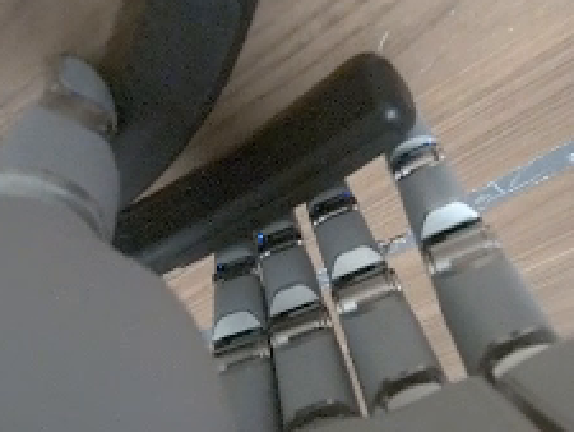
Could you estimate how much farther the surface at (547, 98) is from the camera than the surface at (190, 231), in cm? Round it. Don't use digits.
three centimetres

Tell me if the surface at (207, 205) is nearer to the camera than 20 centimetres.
yes

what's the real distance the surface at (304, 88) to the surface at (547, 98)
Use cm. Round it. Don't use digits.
seven centimetres

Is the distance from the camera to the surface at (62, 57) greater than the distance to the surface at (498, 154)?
no

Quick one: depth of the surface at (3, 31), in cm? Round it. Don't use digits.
ten centimetres

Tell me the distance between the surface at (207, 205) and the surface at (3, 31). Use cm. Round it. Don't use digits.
five centimetres

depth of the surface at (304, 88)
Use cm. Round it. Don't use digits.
twelve centimetres

